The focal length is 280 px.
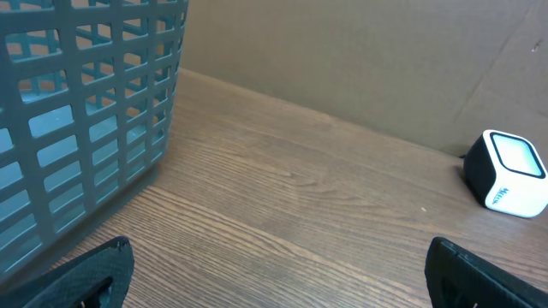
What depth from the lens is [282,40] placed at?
0.58 meters

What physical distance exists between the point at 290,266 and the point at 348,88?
16.21 inches

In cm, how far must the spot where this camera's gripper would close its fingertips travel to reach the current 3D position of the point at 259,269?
19.5

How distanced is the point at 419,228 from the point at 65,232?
1.279 ft

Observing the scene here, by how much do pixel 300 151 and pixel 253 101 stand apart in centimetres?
18.9

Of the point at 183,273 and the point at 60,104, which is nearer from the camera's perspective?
the point at 60,104

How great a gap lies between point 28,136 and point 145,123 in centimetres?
10.7

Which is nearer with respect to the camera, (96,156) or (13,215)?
(13,215)

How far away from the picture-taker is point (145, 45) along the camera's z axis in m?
0.22

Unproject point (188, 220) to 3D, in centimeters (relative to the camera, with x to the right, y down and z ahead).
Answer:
(-9.4, 7.2, 30.4)

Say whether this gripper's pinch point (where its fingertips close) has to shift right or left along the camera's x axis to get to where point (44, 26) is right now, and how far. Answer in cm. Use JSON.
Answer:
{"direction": "left", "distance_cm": 11.7}

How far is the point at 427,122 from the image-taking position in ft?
1.83

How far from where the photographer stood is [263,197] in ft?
1.18

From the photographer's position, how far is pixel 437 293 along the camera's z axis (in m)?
0.08

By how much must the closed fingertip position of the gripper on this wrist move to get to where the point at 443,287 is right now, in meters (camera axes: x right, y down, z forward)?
(0.046, 0.002, -0.021)

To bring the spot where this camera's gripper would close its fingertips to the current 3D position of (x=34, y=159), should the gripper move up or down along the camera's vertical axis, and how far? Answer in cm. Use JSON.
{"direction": "up", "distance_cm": 3.1}

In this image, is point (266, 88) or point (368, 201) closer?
point (368, 201)

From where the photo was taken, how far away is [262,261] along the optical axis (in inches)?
11.08

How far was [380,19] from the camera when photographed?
503 millimetres

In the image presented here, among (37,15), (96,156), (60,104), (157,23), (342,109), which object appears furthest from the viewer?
(342,109)

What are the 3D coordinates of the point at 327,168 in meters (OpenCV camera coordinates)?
(0.083, 0.023, 0.440)

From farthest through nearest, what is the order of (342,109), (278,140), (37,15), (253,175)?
(342,109) > (278,140) > (253,175) > (37,15)

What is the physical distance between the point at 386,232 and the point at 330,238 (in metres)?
0.08

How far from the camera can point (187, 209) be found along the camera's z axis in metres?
0.32

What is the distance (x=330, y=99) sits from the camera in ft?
1.97

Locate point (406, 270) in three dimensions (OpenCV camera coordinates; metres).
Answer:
(0.146, 0.129, 0.307)

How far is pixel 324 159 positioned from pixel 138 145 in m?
0.29
